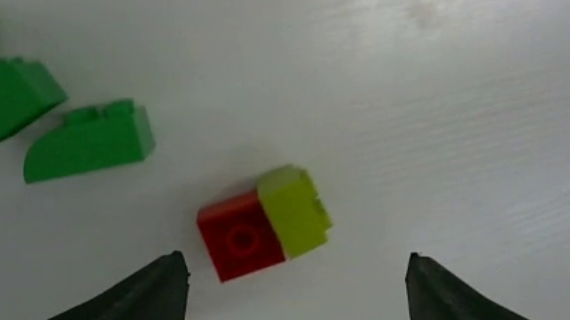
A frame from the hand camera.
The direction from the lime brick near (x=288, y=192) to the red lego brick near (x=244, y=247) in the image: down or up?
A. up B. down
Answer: B.
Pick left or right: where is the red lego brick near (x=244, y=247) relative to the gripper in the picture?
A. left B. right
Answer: A.
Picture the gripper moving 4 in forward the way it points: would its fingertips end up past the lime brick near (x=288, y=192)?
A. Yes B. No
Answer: A.
